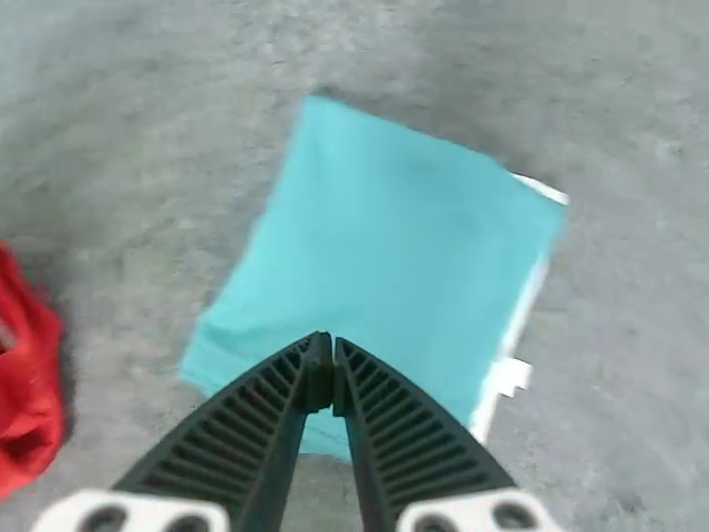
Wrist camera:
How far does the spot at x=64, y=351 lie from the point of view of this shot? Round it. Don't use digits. Twenty-seven centimetres
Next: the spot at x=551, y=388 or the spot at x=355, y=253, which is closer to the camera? The spot at x=355, y=253
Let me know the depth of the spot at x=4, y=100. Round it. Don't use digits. Twenty-six centimetres
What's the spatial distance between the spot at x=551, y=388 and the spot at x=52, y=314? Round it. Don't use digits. Twenty-eight centimetres
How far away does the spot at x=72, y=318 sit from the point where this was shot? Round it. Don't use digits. Twenty-seven centimetres
